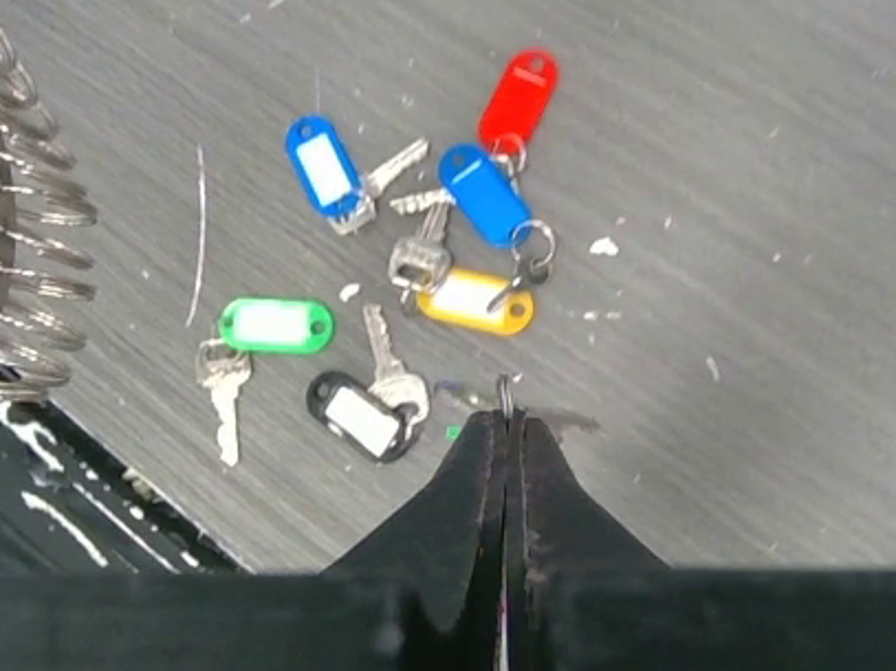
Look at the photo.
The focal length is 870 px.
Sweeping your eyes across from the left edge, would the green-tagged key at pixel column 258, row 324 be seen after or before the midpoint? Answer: before
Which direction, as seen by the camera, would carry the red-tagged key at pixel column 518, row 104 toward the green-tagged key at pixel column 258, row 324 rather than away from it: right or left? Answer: left
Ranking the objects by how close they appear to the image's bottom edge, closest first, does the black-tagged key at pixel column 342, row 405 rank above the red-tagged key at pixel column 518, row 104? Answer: yes
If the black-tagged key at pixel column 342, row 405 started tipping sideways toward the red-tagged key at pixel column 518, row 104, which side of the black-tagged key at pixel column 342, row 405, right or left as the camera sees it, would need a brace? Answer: right
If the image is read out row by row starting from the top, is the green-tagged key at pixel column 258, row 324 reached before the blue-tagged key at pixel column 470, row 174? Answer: no
